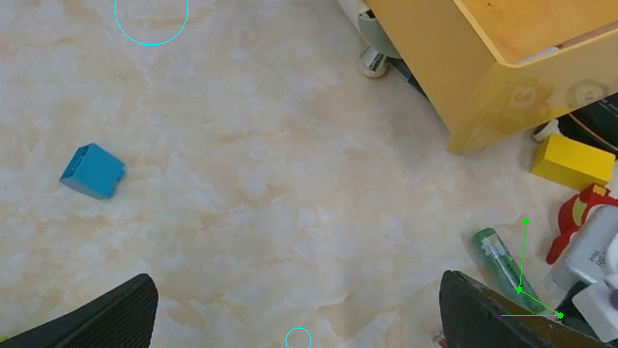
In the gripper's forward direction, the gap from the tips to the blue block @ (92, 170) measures 0.179 meters.
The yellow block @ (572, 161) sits 0.305 meters from the gripper's fingertips.
